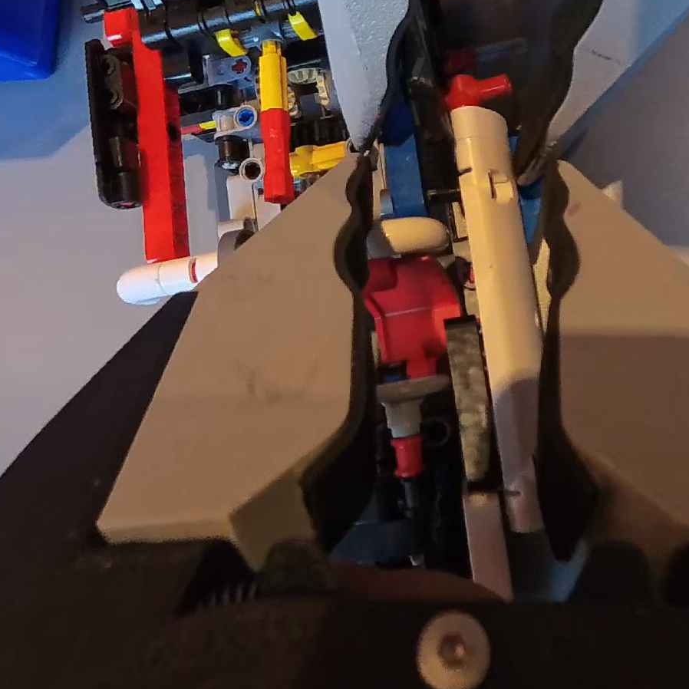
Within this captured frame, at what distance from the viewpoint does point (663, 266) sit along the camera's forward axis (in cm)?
9.0

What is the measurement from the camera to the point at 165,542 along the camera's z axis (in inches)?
2.81

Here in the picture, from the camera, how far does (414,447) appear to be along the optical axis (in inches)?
5.68

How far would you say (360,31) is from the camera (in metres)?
0.12

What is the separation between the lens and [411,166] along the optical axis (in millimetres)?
142

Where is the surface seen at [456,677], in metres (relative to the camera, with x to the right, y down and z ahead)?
(0.011, 0.027, 0.059)

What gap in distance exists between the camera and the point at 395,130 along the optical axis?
0.14 metres

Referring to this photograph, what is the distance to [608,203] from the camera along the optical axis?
104 mm

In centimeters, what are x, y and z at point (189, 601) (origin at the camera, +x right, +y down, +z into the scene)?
(-1.3, 2.2, 6.7)

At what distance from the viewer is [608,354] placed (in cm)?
7.9

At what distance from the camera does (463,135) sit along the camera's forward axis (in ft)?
0.45
